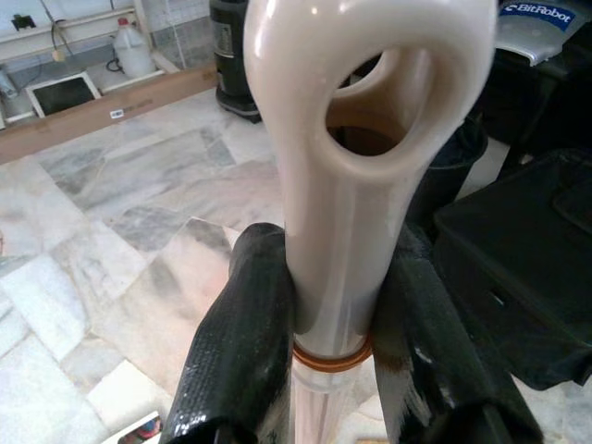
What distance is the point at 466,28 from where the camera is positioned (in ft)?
0.27

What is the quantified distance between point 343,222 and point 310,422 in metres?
0.11

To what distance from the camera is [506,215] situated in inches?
32.29

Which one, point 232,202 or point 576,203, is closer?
point 576,203

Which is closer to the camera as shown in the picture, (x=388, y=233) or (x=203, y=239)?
(x=388, y=233)

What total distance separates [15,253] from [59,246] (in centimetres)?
12.7

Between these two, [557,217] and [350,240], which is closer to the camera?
[350,240]

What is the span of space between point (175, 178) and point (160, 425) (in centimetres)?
79.2

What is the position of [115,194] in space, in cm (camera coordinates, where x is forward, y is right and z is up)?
(126.1, -62.8, 8.7)

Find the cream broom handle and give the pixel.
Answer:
(357, 186)

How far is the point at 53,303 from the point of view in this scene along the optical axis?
983 millimetres

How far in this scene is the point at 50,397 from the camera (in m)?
0.82

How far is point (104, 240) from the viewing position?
1.12 m

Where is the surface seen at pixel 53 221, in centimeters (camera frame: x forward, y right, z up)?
(119.0, -79.3, -0.3)

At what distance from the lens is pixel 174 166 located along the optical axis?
4.406ft

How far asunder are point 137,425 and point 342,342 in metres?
0.84

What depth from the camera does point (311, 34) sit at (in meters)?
0.07

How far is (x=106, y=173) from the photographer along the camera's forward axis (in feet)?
4.39
